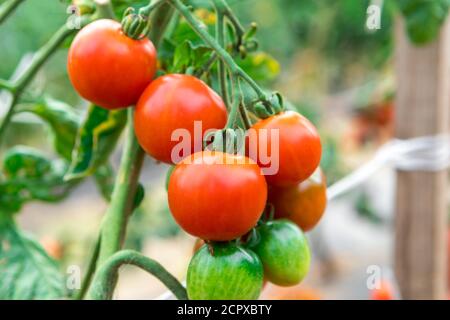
i wonder if the ripe red tomato @ (217, 195) is wider than 10cm -> no
Any idea how wide the green stem @ (122, 196) is? -> 1.3cm
the green unripe tomato @ (224, 273), width -> 4.1cm
Actual length of the cluster of tomatoes, please. -> 18.7cm
From this photo, how wide is the orange tomato @ (289, 148)? -> 4.0cm
Camera-to-cluster of tomatoes range? -> 56.0cm
So how far is the cluster of tomatoes @ (212, 174) from the green leaf @ (95, 141)? -> 20.0cm
